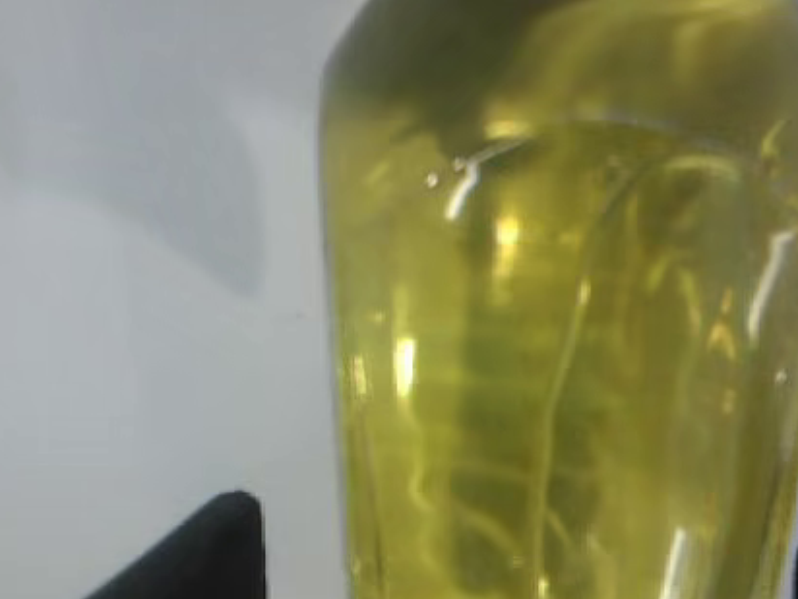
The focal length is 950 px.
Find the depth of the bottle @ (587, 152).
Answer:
Looks like 5.8 in.
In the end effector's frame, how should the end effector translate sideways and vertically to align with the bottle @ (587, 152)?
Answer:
Move the gripper 0.3 in to the right and 1.7 in up.
